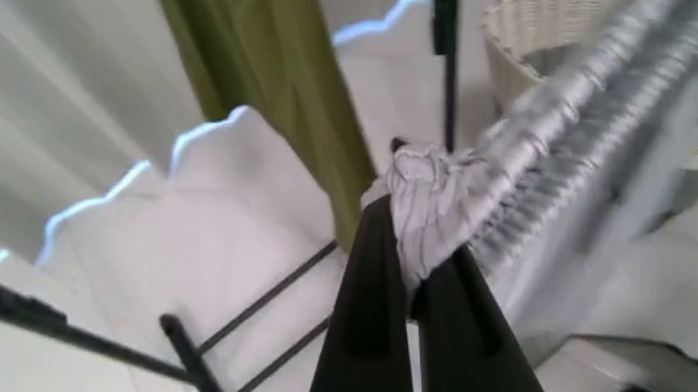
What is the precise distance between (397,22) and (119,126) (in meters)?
0.873

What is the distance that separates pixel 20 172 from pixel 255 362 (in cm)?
75.2

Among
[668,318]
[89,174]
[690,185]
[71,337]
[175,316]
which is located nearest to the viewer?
[71,337]

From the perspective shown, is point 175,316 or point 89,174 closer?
point 175,316

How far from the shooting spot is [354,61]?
145.1 centimetres

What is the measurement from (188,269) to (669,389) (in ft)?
3.304

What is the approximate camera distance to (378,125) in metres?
1.299

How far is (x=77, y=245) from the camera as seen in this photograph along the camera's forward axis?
127.0cm

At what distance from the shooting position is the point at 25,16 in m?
0.948

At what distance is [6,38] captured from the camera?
972 millimetres

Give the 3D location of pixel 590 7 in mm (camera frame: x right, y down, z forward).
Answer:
(443, -345, 868)

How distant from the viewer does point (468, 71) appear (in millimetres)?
1355

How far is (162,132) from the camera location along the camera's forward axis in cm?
131.4

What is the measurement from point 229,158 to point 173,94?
0.719ft

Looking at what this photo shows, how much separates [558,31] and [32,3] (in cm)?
102.1

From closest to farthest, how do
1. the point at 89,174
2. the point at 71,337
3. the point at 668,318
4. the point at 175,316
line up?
1. the point at 71,337
2. the point at 668,318
3. the point at 175,316
4. the point at 89,174

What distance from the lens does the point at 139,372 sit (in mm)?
1049

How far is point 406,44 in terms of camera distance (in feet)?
4.760

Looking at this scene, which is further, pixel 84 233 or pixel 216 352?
pixel 84 233

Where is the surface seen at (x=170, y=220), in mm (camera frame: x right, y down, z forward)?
(-473, 67, 1256)

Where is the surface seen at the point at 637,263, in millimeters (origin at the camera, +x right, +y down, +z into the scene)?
(621, 146, 984)

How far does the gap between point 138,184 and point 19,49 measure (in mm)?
446

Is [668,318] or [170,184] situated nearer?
[668,318]
